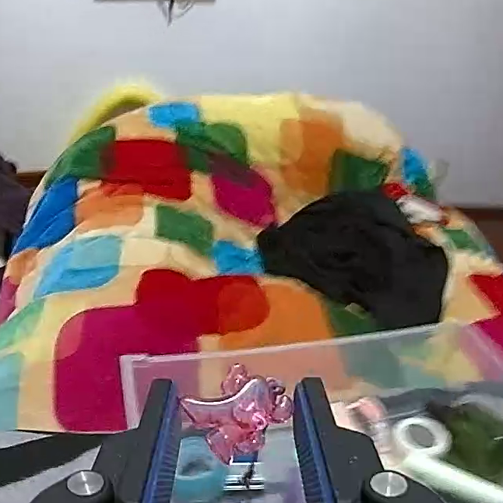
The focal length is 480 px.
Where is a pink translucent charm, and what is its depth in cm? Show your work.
Pixel: (232, 422)
Endpoints: (205, 438), (269, 378)
Size in pixels = √((269 − 205)² + (438 − 378)²) = 88 px
True size ≈ 2.4 cm
Depth = focal length × true size / size in pixels = 480 × 2.4 / 88 = 13.1 cm
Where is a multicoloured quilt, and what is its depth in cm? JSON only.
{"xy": [132, 253], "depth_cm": 65.8}
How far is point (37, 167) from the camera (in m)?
1.690
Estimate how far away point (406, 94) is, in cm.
178.0
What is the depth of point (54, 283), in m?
0.625
